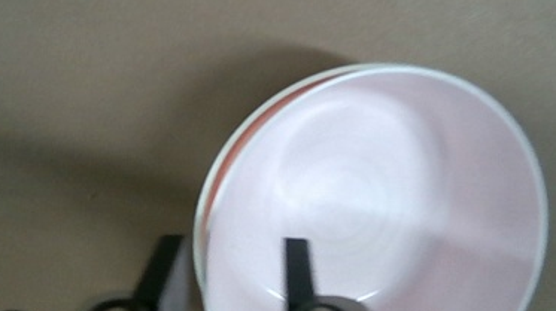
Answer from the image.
Q1. How far in the gripper's pointing direction does the pink bowl @ (385, 189) lie beyond the fingertips, in inches?
A1. Approximately 1.9 inches.

Q2. Sideways, where's the pink bowl @ (385, 189) compared to the fingertips, in inches?
A2. 2.1 inches to the right.

Q3. From the wrist camera's point of view, how high or low is the pink bowl @ (385, 189) relative to the gripper's aim, in inches?
A3. 0.7 inches up.

